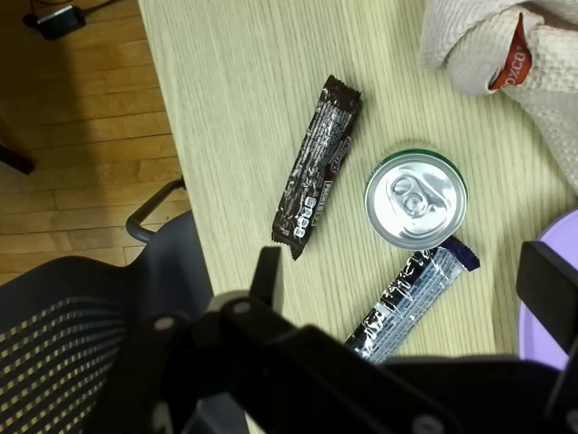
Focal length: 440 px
**Question:** What's the z-distance of the point at (85, 266) from the camera?
**Answer:** 56.6 cm

**Question:** I'd like to know how much farther the point at (205, 91) is than the point at (397, 169) from where the camera is.
**Answer:** 12.1 cm

**Question:** i need the depth for the point at (471, 351)
**Answer:** 35.4 cm

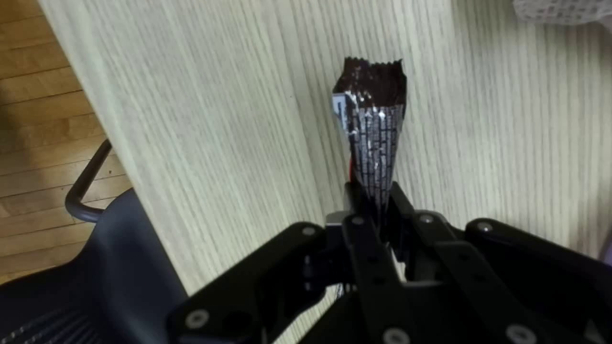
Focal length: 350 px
**Question:** What's the z-distance of the point at (50, 21) from the camera?
**Answer:** 16.1 cm

**Question:** I'd like to know how much farther the point at (6, 192) is than the point at (300, 106) from where the camera is.
**Answer:** 77.9 cm

**Question:** i need the depth for the point at (103, 125)
**Answer:** 18.0 cm

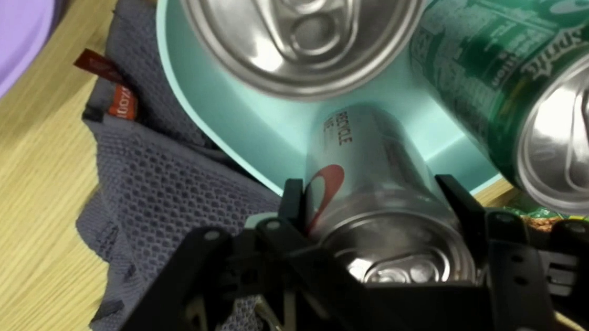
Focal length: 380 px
**Question:** What's the z-distance of the point at (143, 1) from the camera?
**Answer:** 17.7 cm

**Question:** i need the depth for the point at (531, 196)
**Answer:** 11.1 cm

